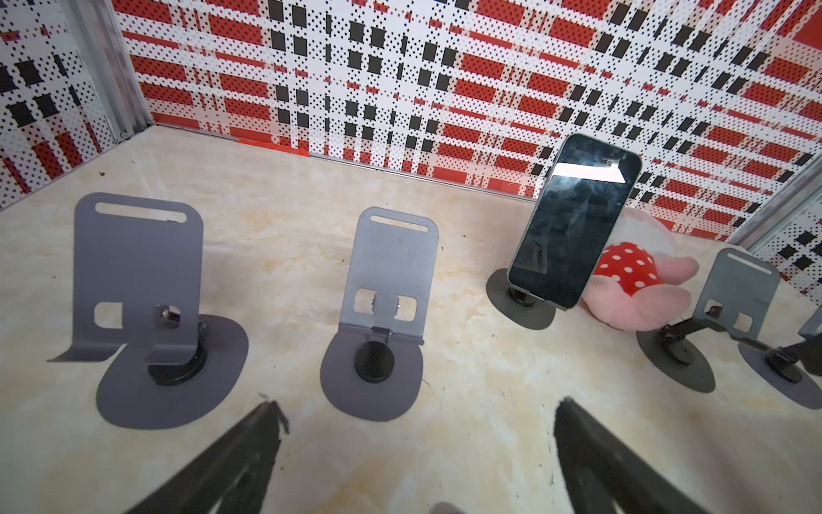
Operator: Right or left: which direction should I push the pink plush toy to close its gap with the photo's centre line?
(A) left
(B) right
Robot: (A)
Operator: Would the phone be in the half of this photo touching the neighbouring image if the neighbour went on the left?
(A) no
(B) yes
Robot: (A)
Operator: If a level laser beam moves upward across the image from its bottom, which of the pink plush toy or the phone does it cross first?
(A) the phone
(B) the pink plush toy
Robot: (B)
